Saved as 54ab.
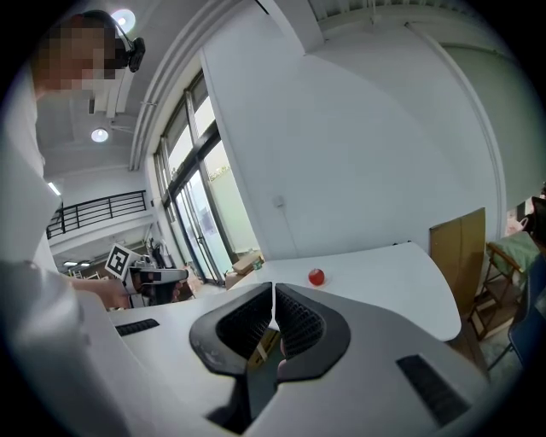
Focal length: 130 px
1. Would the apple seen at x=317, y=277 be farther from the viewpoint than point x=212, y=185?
No
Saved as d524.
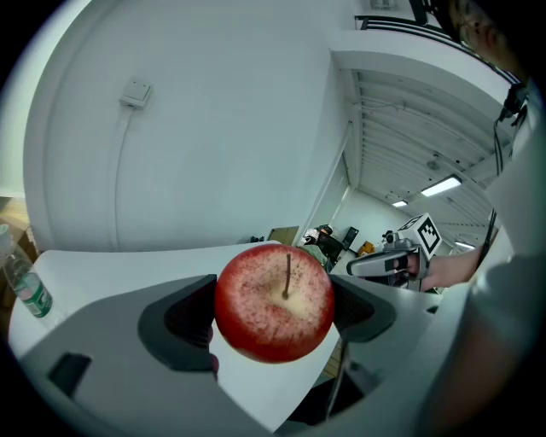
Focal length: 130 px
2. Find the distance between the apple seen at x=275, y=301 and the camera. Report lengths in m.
0.08 meters
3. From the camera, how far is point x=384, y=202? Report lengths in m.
4.36 meters
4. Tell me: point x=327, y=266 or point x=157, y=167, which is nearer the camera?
Point x=157, y=167
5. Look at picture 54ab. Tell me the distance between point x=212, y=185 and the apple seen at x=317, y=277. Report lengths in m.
1.86 meters
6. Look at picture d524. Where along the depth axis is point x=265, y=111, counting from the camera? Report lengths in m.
0.53 meters
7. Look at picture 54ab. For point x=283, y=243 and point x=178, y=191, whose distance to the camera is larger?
Point x=178, y=191
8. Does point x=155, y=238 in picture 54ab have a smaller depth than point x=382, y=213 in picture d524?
Yes
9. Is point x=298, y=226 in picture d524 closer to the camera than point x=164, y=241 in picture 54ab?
Yes
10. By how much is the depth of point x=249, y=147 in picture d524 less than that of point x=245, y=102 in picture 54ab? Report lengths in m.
0.39 meters
